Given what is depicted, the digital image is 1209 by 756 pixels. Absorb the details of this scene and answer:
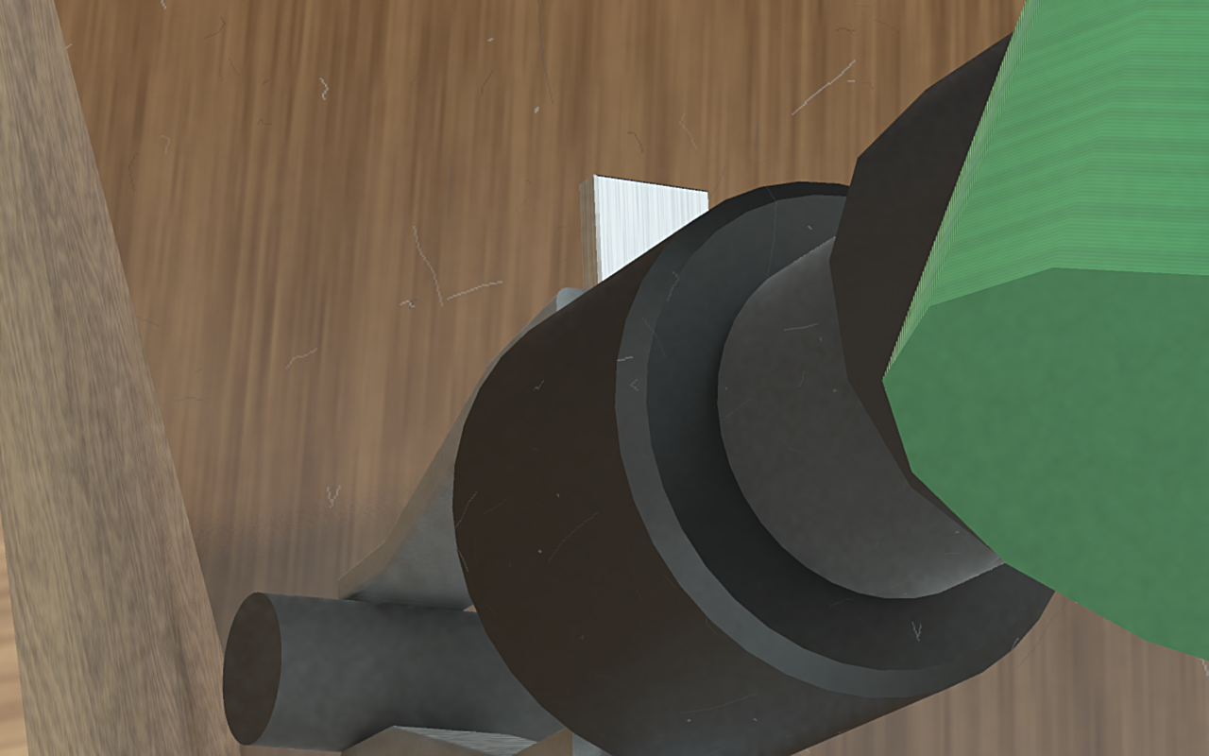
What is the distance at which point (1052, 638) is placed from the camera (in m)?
0.897

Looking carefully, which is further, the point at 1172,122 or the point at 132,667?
the point at 132,667

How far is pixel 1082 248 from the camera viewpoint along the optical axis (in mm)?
439

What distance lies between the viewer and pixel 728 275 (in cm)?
58.6

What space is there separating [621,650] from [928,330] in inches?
5.65

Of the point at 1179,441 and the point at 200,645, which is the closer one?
the point at 1179,441

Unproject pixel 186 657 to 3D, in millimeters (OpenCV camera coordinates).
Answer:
(-74, 50, 736)

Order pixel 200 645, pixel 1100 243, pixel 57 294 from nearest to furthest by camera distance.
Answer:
pixel 1100 243 → pixel 57 294 → pixel 200 645

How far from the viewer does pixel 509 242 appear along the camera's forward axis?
94.8cm

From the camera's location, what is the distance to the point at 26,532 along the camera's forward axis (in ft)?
1.482

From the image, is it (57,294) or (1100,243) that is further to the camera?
(57,294)

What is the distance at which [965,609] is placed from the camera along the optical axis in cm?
58.9

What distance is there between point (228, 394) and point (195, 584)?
0.122 m

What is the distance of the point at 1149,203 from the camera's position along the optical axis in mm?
438

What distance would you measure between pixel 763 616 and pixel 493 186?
394 mm

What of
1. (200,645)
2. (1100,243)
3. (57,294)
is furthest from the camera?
(200,645)

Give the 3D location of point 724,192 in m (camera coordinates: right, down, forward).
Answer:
(0.028, -0.043, 0.953)

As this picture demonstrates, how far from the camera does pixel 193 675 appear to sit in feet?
2.456

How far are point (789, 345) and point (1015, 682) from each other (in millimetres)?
346

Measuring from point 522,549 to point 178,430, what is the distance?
1.107ft

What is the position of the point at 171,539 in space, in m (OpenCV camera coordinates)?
(-0.079, 0.029, 0.751)

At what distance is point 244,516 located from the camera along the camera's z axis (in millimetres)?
917

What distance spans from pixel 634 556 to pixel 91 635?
8.9 cm
